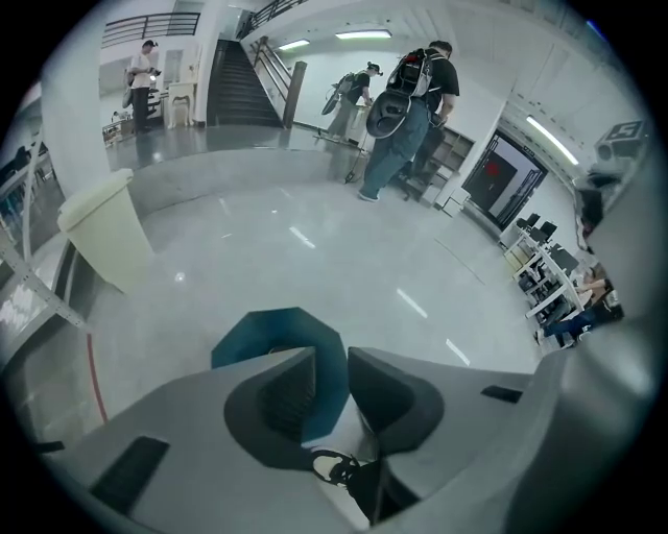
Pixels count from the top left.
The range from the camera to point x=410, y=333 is 65.2 cm.
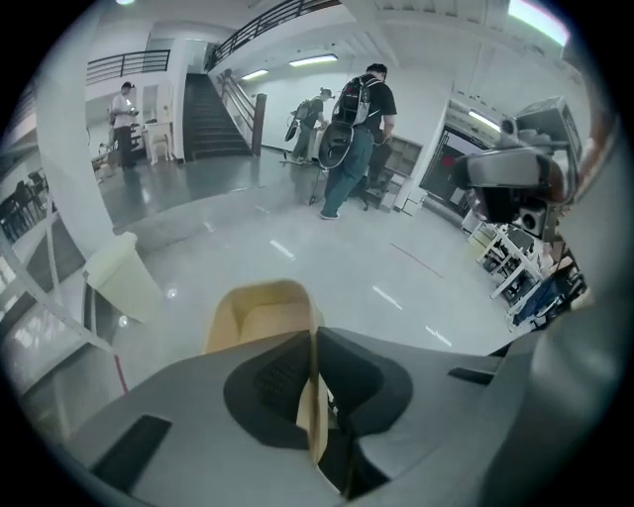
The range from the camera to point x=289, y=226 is 146.5 cm.
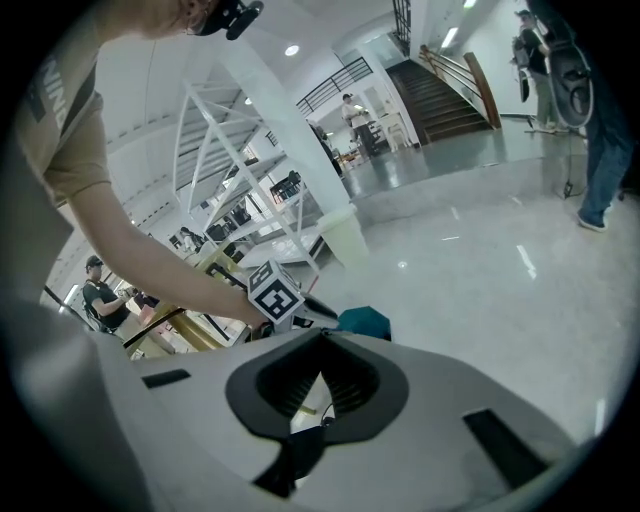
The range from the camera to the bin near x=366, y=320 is 50.4 cm.
